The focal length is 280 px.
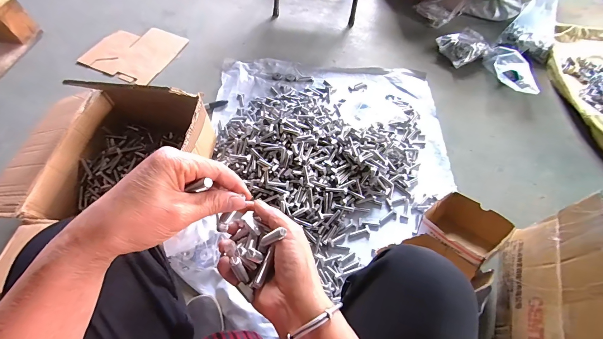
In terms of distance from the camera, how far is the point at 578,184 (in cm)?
78.4

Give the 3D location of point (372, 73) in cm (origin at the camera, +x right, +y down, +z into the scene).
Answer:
(25.1, -33.8, 100.5)

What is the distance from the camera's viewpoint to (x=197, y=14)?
1.096m

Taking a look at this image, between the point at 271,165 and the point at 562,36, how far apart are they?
1342mm

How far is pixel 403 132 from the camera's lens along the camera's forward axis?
873mm

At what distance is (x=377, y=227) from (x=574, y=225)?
1.211ft

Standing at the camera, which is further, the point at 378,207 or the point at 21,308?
the point at 378,207

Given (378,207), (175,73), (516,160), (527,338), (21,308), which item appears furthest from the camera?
(175,73)

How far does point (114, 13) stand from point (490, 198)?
1.463 metres

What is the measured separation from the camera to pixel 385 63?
103.0cm

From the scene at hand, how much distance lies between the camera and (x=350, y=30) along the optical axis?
44.48 inches

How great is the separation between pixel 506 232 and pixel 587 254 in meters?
0.137

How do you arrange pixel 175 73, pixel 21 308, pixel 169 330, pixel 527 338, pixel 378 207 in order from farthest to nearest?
pixel 175 73 > pixel 378 207 > pixel 527 338 > pixel 169 330 > pixel 21 308

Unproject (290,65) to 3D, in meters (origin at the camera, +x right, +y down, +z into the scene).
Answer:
(-0.039, -0.362, 0.983)

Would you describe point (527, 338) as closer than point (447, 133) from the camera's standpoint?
Yes

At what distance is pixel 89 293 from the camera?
8.01 inches

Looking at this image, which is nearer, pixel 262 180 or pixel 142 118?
pixel 262 180

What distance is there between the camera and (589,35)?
3.769ft

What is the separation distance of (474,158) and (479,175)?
54 millimetres

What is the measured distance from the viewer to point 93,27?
1053 millimetres

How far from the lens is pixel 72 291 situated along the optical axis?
0.623ft

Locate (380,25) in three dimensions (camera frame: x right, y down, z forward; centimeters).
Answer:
(31.8, -58.1, 114.7)

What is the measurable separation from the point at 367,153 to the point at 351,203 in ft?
0.473
